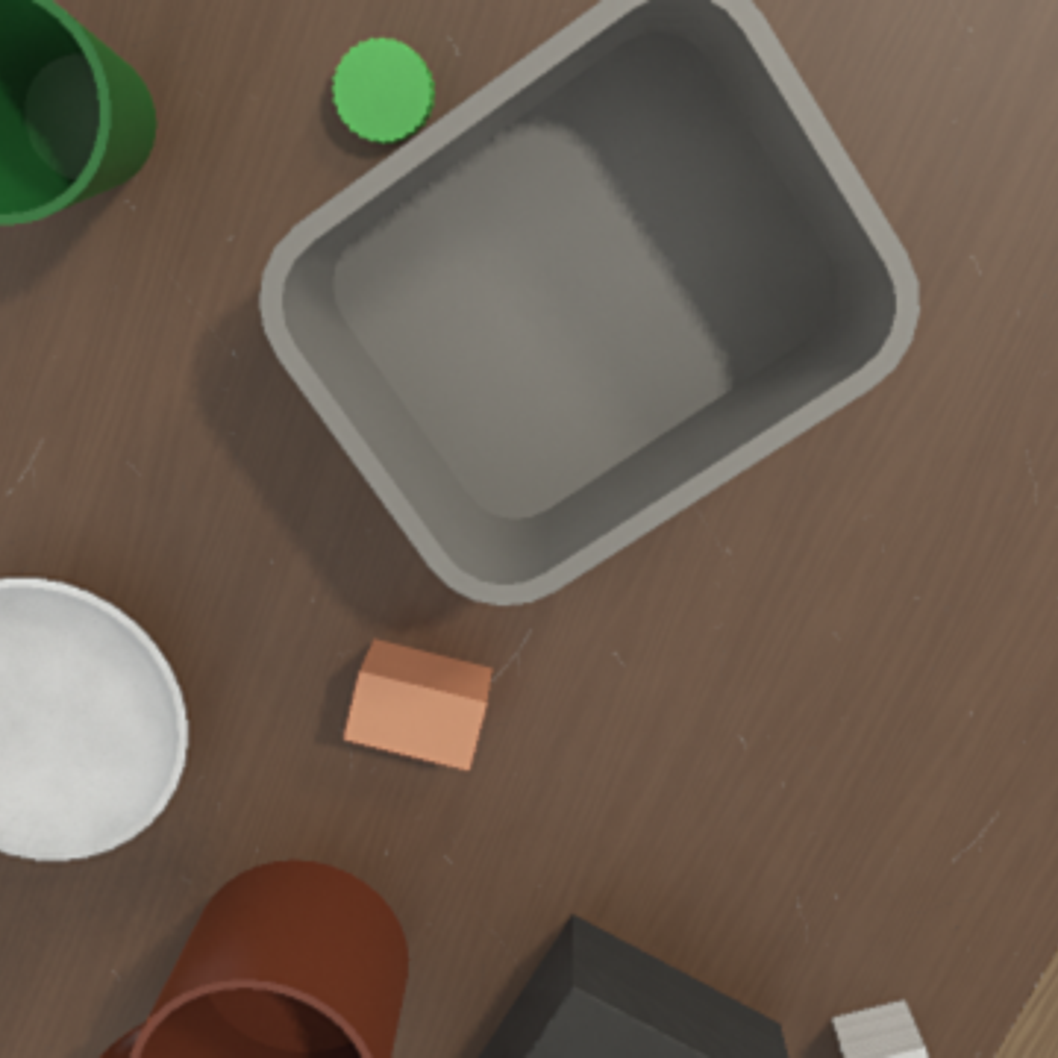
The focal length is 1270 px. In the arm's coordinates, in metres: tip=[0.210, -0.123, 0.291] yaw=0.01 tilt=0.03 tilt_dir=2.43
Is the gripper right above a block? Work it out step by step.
Block: pixel (418, 703)
Going straight down, the gripper lands at: (561, 368)
Offset right in the picture ~ -0.050 m
Offset up in the picture ~ -0.117 m
Picture right, in the arm's axes = (cos(yaw), sin(yaw)) = (cos(0.01), sin(0.01)) = (1.000, 0.010)
Picture up, in the arm's axes = (-sin(yaw), cos(yaw)) = (-0.010, 1.000)
Move = offset right * picture right + offset up * picture up = -0.050 * (1.000, 0.010) + (-0.117) * (-0.010, 1.000) = (-0.049, -0.118) m
New position = tip + move = (0.210, -0.123) + (-0.049, -0.118) = (0.161, -0.241) m
Distance to move = sqrt((-0.049)**2 + (-0.118)**2) = 0.128 m
Lined up (within 0.02 m)? 0.128 >= 0.02, so no
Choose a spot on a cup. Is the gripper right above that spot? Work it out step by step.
Cup: pixel (10, 107)
Going straight down, the gripper lands at: (561, 368)
Offset right in the picture ~ -0.186 m
Offset up in the picture ~ 0.090 m
Picture right, in the arm's axes = (cos(yaw), sin(yaw)) = (cos(0.01), sin(0.01)) = (1.000, 0.010)
Picture up, in the arm's axes = (-sin(yaw), cos(yaw)) = (-0.010, 1.000)
Move = offset right * picture right + offset up * picture up = -0.186 * (1.000, 0.010) + 0.090 * (-0.010, 1.000) = (-0.187, 0.088) m
New position = tip + move = (0.210, -0.123) + (-0.187, 0.088) = (0.023, -0.035) m
Distance to move = sqrt((-0.187)**2 + 0.088**2) = 0.207 m
Lined up (within 0.02 m)? 0.207 >= 0.02, so no
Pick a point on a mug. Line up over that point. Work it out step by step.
Mug: pixel (292, 950)
Going straight down, the gripper lands at: (561, 368)
Offset right in the picture ~ -0.094 m
Offset up in the picture ~ -0.199 m
Picture right, in the arm's axes = (cos(yaw), sin(yaw)) = (cos(0.01), sin(0.01)) = (1.000, 0.010)
Picture up, in the arm's axes = (-sin(yaw), cos(yaw)) = (-0.010, 1.000)
Move = offset right * picture right + offset up * picture up = -0.094 * (1.000, 0.010) + (-0.199) * (-0.010, 1.000) = (-0.092, -0.200) m
New position = tip + move = (0.210, -0.123) + (-0.092, -0.200) = (0.118, -0.323) m
Distance to move = sqrt((-0.092)**2 + (-0.200)**2) = 0.220 m
Lined up before moving (within 0.02 m)? 0.220 >= 0.02, so no
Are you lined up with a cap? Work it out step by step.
Cap: pixel (383, 92)
Going straight down, the gripper lands at: (561, 368)
Offset right in the picture ~ -0.058 m
Offset up in the picture ~ 0.093 m
Picture right, in the arm's axes = (cos(yaw), sin(yaw)) = (cos(0.01), sin(0.01)) = (1.000, 0.010)
Picture up, in the arm's axes = (-sin(yaw), cos(yaw)) = (-0.010, 1.000)
Move = offset right * picture right + offset up * picture up = -0.058 * (1.000, 0.010) + 0.093 * (-0.010, 1.000) = (-0.059, 0.092) m
New position = tip + move = (0.210, -0.123) + (-0.059, 0.092) = (0.151, -0.031) m
Distance to move = sqrt((-0.059)**2 + 0.092**2) = 0.109 m
Lined up (within 0.02 m)? 0.109 >= 0.02, so no
